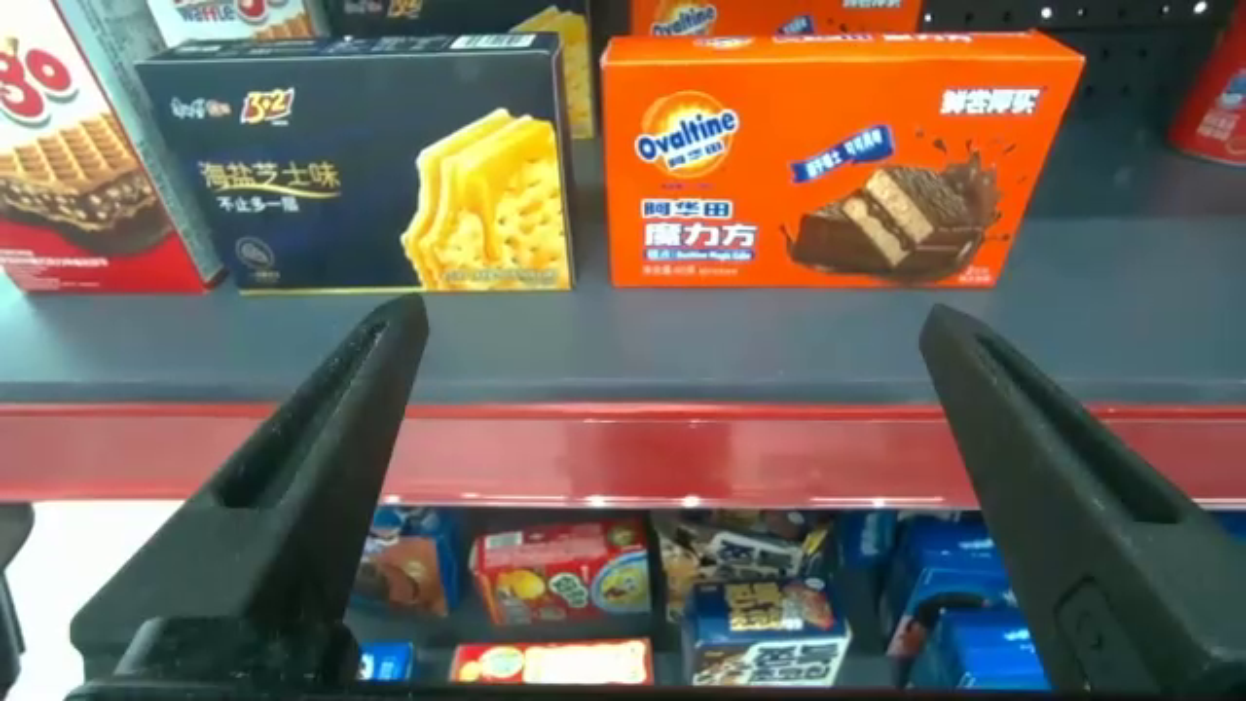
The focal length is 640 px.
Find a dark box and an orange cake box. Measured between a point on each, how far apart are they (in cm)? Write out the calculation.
Dark box: pixel (370, 148), depth ≈ 25.6 cm
Orange cake box: pixel (824, 158), depth ≈ 25.5 cm
Difference across the image ≈ 18.2 cm
Depth difference = 25.6 − 25.5 = 0.1 cm
Total distance = √(difference across the image² + depth difference²) = √(18.2² + 0.1²) = 18.2 cm
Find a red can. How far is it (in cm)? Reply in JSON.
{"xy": [1209, 127], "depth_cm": 38.7}
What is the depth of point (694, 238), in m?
0.28
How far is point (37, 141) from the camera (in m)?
0.26
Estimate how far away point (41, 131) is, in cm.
25.5
